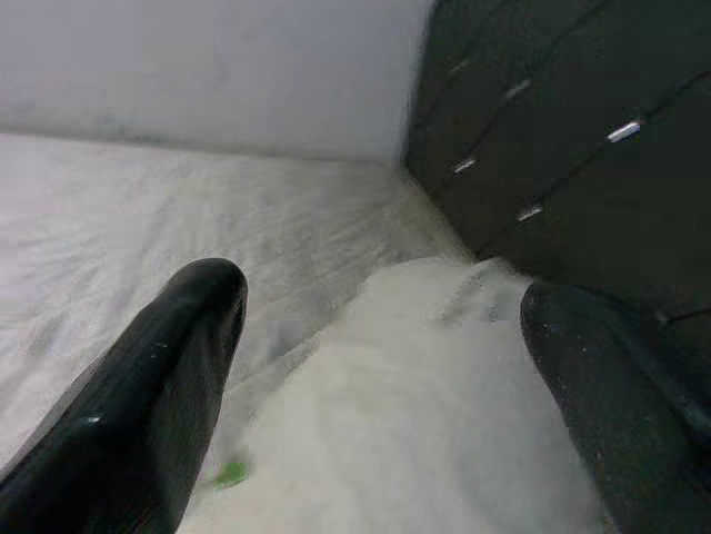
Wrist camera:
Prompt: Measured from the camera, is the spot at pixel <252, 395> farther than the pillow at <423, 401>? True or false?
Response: true

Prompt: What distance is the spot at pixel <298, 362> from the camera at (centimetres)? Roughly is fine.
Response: It's roughly 63 centimetres from the lens.

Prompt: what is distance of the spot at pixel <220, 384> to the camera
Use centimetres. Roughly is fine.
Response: Around 9 centimetres.

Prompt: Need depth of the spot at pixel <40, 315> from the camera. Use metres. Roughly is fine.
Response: That's 0.63 metres.

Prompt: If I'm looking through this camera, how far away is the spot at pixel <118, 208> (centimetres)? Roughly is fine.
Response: The spot at pixel <118, 208> sits about 91 centimetres away.

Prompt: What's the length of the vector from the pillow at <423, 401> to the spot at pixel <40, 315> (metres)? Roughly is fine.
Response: It comes to 0.55 metres.

